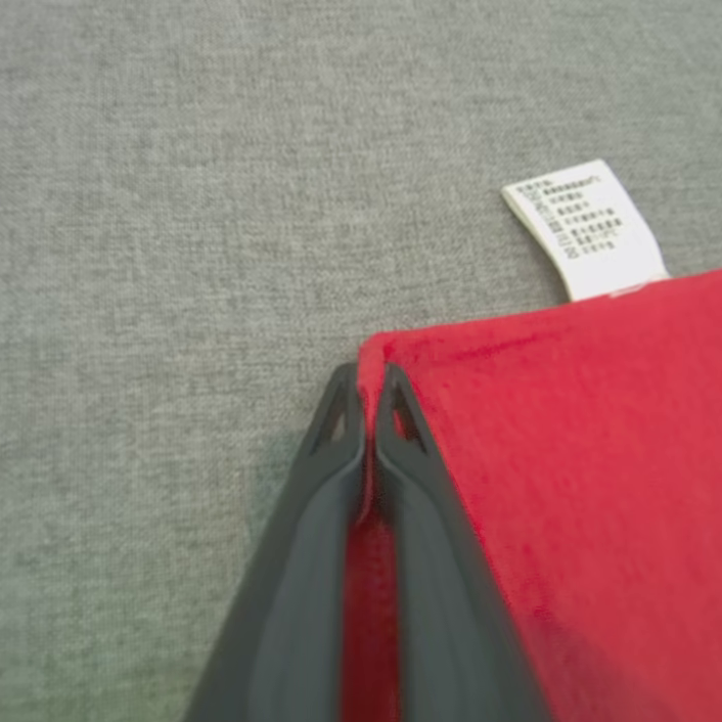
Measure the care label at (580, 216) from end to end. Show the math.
Actual span ≈ 3.0 cm
Edges: (551, 173), (628, 289)
Span in pixels = √((628 - 551)² + (289 - 173)²) = 139 px
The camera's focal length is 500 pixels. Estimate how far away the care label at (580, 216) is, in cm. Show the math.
Distance = focal length × actual span / span in pixels = 500 × 3.0 / 139 = 10.8 cm
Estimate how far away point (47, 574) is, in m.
0.080
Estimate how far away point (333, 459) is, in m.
0.078
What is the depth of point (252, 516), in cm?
8.5
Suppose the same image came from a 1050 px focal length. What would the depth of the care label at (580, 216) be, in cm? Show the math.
Distance = focal length × actual span / span in pixels = 1050 × 3.0 / 139 = 22.7 cm
